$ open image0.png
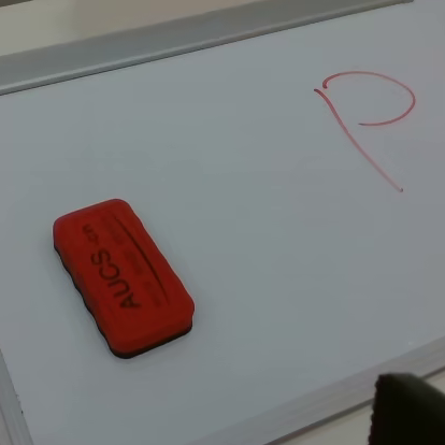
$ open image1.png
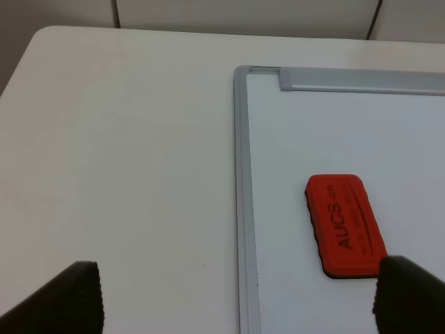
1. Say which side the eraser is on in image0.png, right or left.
left
